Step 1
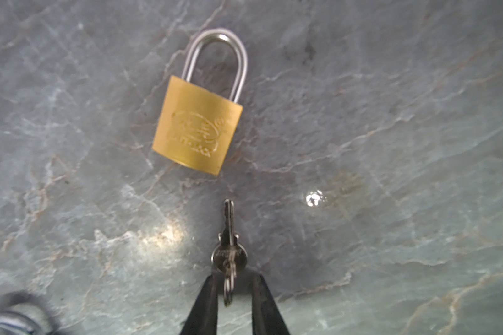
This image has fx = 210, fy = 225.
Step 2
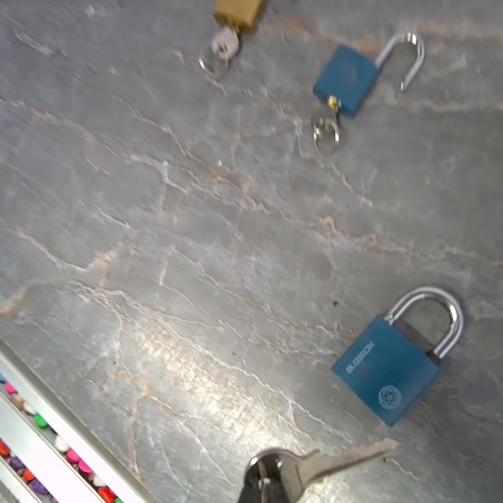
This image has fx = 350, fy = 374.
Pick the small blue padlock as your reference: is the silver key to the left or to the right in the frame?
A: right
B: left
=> B
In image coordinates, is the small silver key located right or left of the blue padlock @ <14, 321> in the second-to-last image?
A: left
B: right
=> B
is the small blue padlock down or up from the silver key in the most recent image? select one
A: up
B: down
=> A
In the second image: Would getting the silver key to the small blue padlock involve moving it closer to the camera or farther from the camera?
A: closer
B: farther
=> B
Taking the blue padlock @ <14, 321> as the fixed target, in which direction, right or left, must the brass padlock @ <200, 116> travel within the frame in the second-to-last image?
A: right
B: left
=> B
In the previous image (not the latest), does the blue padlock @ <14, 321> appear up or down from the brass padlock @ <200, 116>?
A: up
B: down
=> B
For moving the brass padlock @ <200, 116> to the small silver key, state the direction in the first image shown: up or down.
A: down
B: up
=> A
